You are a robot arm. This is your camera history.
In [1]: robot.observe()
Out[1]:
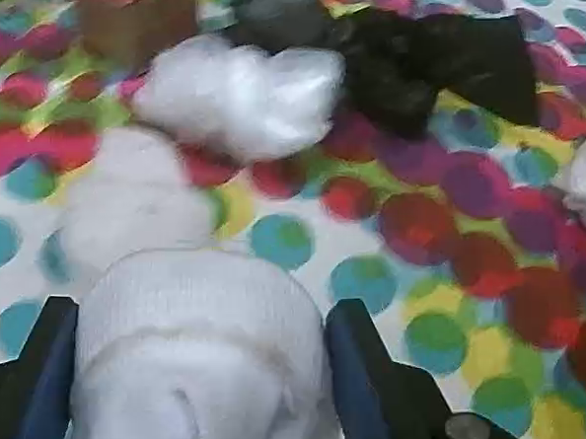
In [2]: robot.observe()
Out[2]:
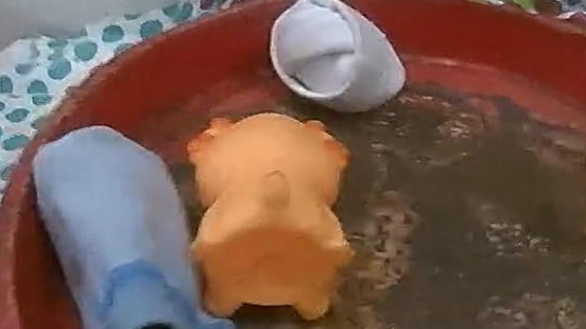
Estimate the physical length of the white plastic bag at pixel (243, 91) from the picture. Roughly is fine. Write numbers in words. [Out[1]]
Seven centimetres.
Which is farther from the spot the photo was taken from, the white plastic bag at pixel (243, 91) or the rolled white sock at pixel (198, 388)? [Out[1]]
The white plastic bag.
